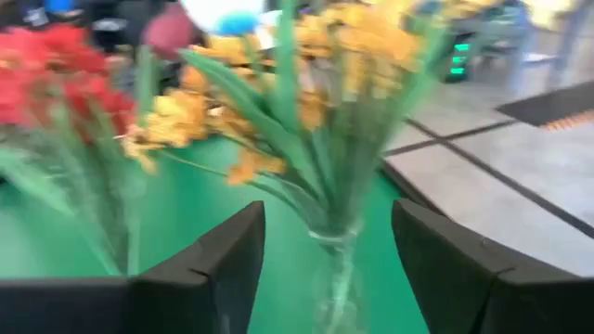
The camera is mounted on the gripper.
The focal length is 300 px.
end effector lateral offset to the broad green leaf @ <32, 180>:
Left by 0.209 metres.
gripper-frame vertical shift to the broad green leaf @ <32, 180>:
Down by 0.034 metres.
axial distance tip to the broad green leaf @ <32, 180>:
0.110 metres.
